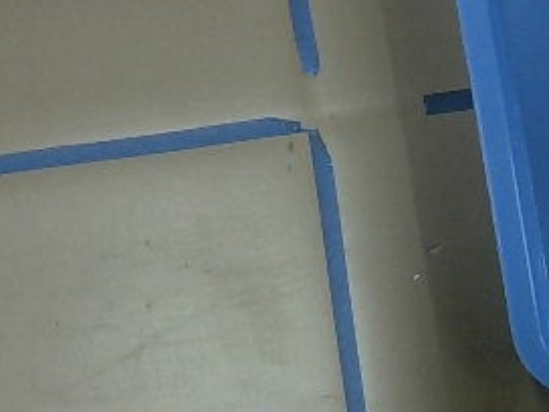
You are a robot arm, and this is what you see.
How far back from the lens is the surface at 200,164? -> 495 mm
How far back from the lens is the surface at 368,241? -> 487 mm
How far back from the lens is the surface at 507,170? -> 443 mm
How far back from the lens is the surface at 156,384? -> 509 mm
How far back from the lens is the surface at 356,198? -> 486 mm
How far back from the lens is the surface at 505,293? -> 448 mm
